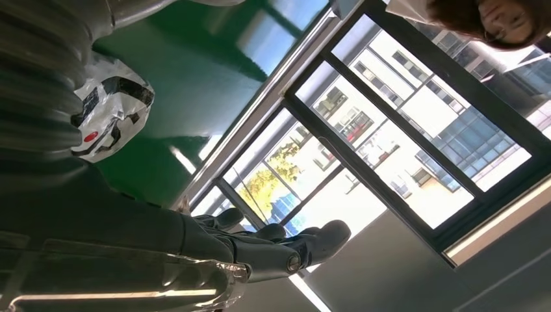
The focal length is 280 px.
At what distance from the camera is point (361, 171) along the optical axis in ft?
10.369

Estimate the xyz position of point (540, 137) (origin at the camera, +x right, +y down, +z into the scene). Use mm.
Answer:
(2530, -211, 2638)

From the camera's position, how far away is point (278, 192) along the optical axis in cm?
366.4

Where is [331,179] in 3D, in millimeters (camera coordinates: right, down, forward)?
(682, 234, 3374)

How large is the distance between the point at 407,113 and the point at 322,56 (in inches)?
44.77

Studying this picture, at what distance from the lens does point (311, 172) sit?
3478 mm

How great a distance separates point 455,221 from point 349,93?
5.860 ft

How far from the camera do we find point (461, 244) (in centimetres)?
285.5

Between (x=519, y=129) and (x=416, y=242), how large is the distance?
149.2 cm

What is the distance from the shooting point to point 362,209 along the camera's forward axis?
3269 mm

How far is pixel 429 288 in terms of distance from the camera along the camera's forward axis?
3.002m

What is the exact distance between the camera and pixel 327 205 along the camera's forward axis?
11.232ft

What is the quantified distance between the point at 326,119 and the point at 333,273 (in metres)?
1.849

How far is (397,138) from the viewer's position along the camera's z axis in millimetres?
3072

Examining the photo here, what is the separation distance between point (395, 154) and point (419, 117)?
1.507ft

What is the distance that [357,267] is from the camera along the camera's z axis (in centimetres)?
325.5

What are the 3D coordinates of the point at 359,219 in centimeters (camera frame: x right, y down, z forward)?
(100.4, 70.4, 329.1)

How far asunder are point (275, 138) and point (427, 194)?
6.142 feet
